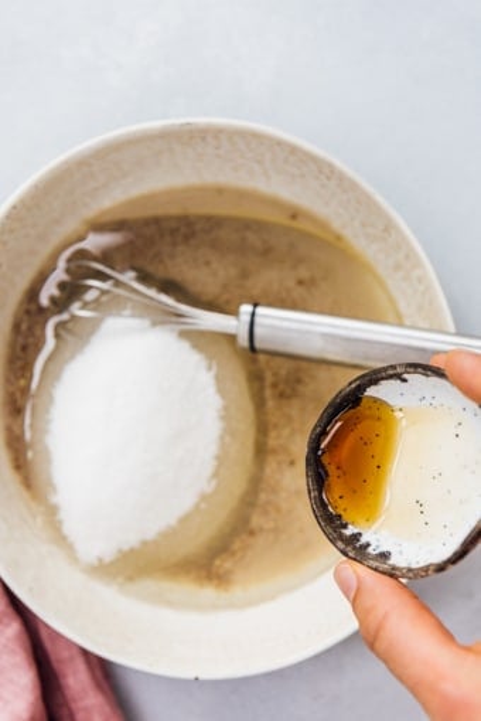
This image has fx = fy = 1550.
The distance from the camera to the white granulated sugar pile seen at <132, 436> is 61.1 cm.
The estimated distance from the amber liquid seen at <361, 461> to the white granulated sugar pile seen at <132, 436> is 11.5 cm.
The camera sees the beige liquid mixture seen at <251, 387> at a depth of 63.4 cm.
